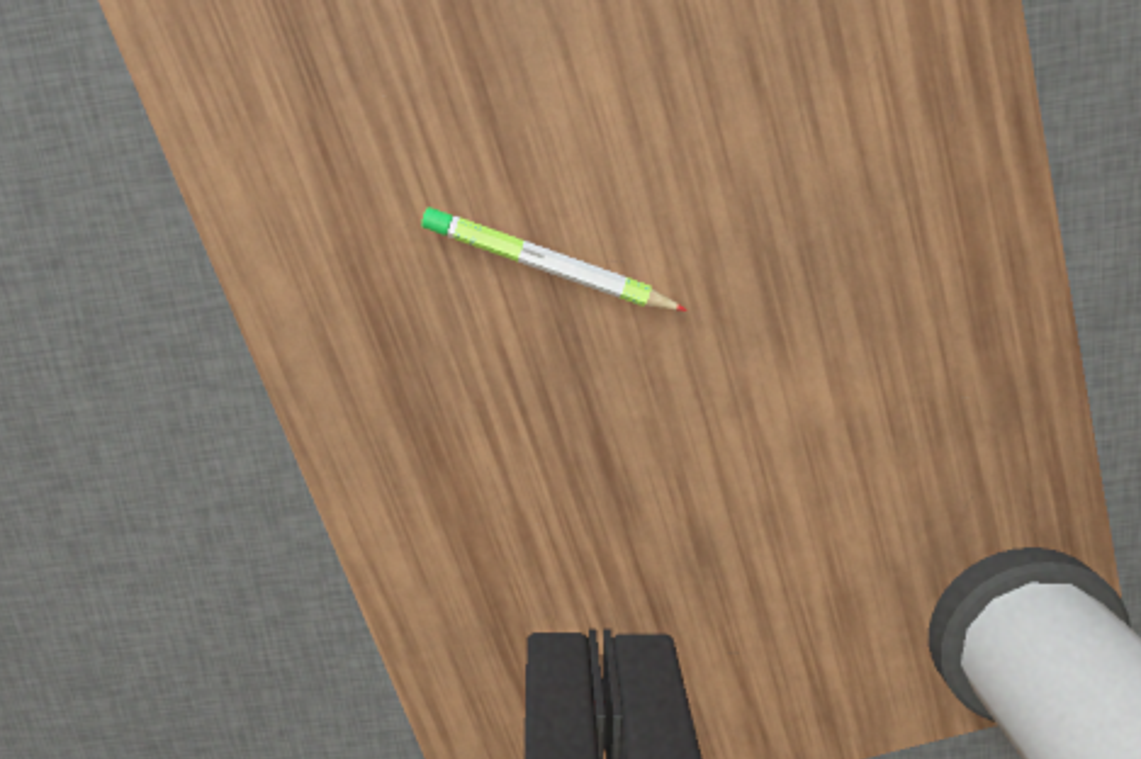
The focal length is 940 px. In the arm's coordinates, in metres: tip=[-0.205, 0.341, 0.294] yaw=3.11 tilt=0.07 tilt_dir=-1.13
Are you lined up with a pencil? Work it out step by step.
Pencil: pixel (546, 259)
Spot straight below the gripper: (578, 314)
Gap right in the image ≈ -0.016 m
Gap up in the image ≈ 0.026 m
Image right, in the arm's axes = (cos(yaw), sin(yaw)) = (cos(3.11), sin(3.11)) = (-1.000, 0.032)
Image up, in the arm's axes = (-sin(yaw), cos(yaw)) = (-0.032, -1.000)
Move = gap right × image right + gap up × image up = -0.016 × (-1.000, 0.032) + 0.026 × (-0.032, -1.000) = (0.015, -0.027) m
Target = tip + move = (-0.205, 0.341) + (0.015, -0.027) = (-0.190, 0.314) m
Distance to move = √(0.015² + (-0.027)²) = 0.031 m
Lined up (within 0.02 m)? 0.031 ≥ 0.02, so no
